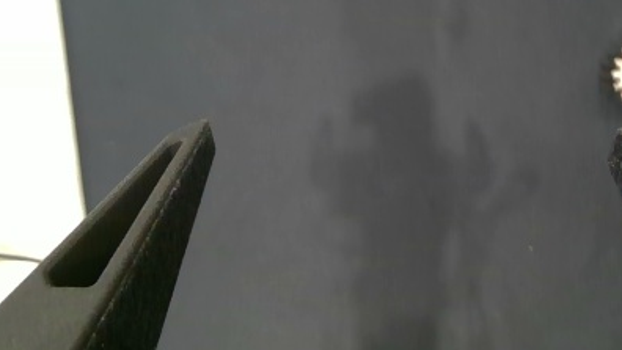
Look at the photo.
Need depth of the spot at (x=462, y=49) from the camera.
Measured from the camera, the spot at (x=462, y=49) is 36.0 cm away.
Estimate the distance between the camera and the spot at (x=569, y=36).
In this image, the depth of the spot at (x=569, y=36) is roughly 34.4 cm.
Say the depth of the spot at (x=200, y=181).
The camera depth at the spot at (x=200, y=181) is 12.1 cm.
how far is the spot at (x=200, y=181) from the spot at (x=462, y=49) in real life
The straight-line distance between the spot at (x=462, y=49) and the spot at (x=200, y=181) is 29.0 cm.
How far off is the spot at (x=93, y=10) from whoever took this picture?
The range from the camera to the spot at (x=93, y=10) is 40.2 cm.
